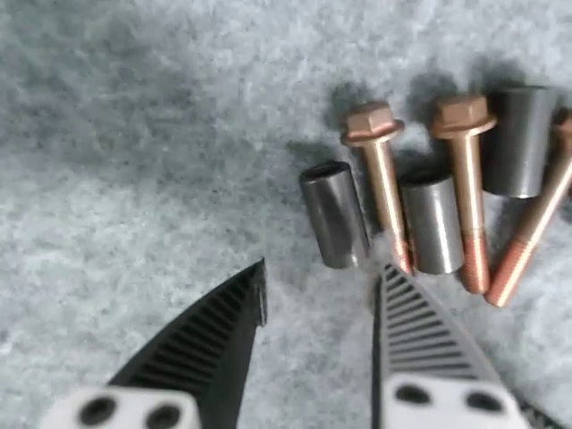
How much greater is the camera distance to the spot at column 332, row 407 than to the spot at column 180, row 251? Around 2.4 cm, I think.
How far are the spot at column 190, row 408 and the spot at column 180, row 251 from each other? Estimated: 8.4 cm.
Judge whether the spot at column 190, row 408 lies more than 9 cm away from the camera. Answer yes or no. No.
